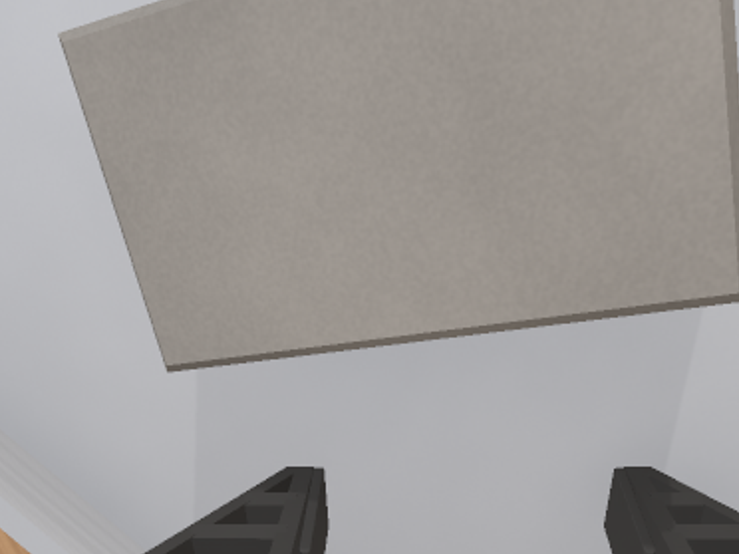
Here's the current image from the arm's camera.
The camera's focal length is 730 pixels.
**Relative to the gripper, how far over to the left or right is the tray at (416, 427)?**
left: 9 millimetres

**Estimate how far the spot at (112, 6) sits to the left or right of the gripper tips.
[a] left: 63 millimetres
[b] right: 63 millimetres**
a

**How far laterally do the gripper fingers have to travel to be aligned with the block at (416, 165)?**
left: 10 millimetres

